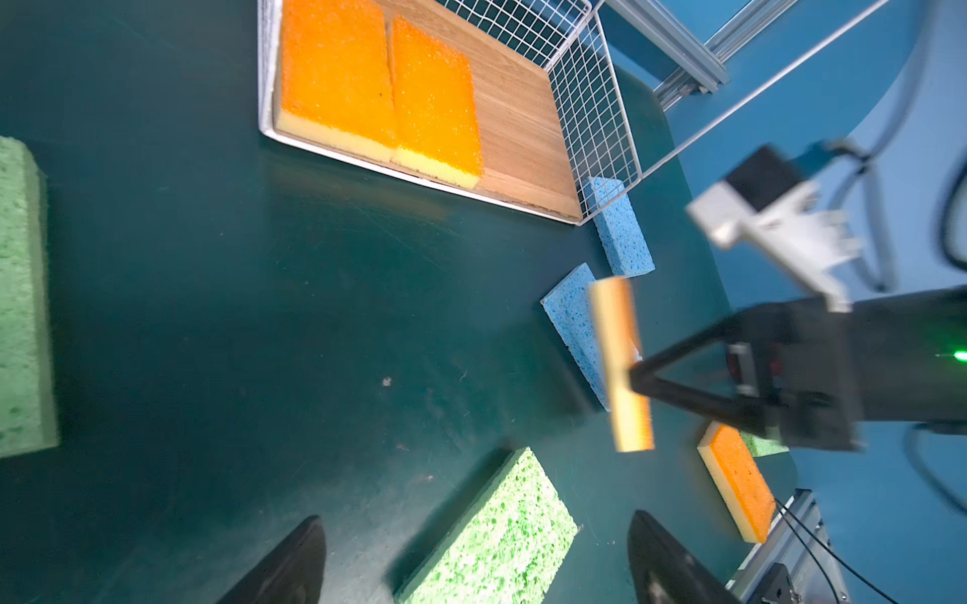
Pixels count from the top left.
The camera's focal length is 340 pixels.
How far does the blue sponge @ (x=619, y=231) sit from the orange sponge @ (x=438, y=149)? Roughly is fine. About 25 cm.
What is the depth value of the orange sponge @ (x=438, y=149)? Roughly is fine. About 24 cm.
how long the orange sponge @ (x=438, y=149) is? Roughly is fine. About 11 cm.
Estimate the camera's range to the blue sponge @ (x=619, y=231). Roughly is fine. About 39 cm.
